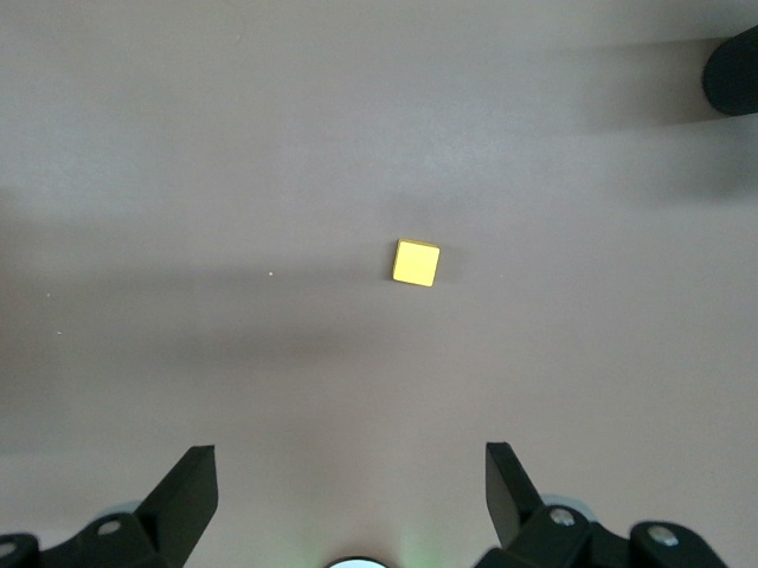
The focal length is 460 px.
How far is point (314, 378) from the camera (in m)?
0.652
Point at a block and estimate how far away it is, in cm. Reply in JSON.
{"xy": [415, 264], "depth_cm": 56.9}
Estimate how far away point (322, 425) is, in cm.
66.5
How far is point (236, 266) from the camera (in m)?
0.623
